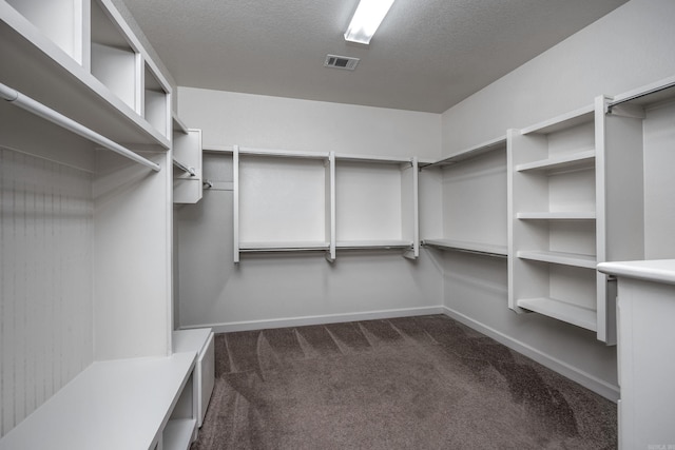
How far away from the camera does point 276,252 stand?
10.0ft

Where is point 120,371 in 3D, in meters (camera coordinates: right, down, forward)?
(-1.05, 0.71, 1.38)

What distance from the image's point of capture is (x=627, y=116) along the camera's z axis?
5.27 ft

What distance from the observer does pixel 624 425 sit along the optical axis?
2.33ft

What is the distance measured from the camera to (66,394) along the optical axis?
1.19 meters

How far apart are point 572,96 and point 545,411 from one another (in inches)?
83.1

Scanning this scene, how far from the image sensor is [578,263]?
5.66ft

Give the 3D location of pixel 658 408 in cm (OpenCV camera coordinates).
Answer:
(73, 42, 65)

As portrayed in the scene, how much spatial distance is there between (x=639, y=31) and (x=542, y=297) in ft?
5.89

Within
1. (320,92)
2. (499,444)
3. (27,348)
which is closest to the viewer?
(27,348)

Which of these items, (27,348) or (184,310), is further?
(184,310)

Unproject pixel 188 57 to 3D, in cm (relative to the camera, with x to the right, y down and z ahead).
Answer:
(-123, -138, 234)

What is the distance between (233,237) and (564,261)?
2.71 meters

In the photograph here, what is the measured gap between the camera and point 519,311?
2104 mm

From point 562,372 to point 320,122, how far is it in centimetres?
309

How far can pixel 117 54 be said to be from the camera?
1252mm

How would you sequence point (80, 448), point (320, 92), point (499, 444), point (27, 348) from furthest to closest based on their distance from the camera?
point (320, 92) → point (499, 444) → point (27, 348) → point (80, 448)

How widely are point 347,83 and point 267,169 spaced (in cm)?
118

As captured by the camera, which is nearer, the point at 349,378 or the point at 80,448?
the point at 80,448

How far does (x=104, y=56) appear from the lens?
4.07 ft

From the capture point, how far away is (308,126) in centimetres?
314

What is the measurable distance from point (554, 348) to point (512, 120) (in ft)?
6.28
